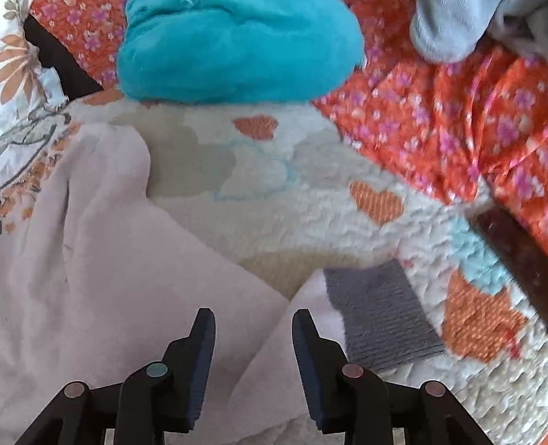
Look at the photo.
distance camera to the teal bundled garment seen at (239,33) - 29 cm
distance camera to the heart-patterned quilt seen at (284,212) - 24 cm
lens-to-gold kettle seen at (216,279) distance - no gold kettle in this image
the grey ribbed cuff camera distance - 17 cm
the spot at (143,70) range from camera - 30 cm
